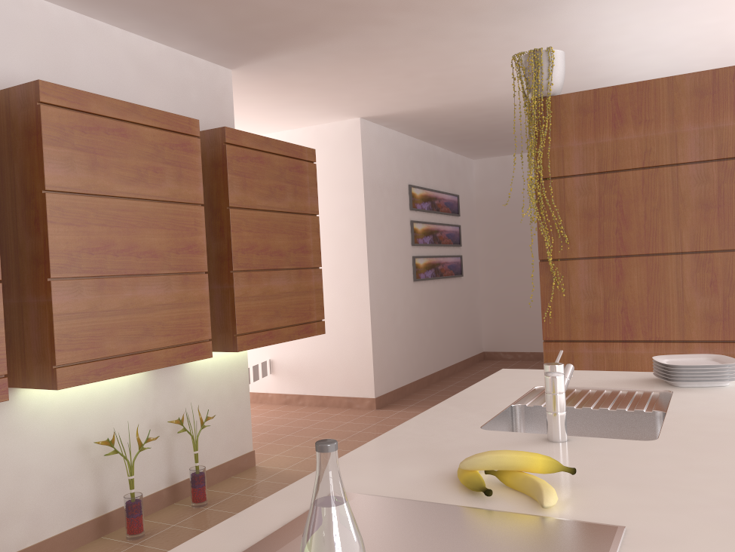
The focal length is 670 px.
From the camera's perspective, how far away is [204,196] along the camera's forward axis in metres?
3.62

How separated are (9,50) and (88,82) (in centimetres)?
41

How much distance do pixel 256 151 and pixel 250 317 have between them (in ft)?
3.07

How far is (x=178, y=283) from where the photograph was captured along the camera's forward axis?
3181 mm

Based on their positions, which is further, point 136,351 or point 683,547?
point 136,351

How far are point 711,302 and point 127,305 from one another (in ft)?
8.44

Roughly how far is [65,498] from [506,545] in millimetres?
2663

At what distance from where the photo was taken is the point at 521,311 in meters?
8.14

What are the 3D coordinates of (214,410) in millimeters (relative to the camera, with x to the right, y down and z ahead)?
(-899, 790, 3915)

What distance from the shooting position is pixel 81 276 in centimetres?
270

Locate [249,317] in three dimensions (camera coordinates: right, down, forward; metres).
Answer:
(-0.65, 0.23, 3.65)

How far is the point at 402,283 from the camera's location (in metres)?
6.32

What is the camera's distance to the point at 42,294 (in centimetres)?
260

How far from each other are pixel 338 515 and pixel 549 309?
2825 millimetres

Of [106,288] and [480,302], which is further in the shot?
[480,302]

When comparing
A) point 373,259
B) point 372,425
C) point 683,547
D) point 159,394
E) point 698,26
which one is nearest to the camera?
point 683,547

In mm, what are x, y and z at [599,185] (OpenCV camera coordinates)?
(1102, -431, 3183)

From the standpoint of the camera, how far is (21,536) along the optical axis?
2.81 meters

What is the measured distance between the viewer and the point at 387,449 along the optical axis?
149 cm

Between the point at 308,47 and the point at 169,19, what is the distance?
0.84 meters

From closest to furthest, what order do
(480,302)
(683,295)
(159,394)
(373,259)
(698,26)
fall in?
(683,295)
(159,394)
(698,26)
(373,259)
(480,302)

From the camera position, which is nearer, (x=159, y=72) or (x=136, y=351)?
(x=136, y=351)

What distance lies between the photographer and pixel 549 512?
107cm
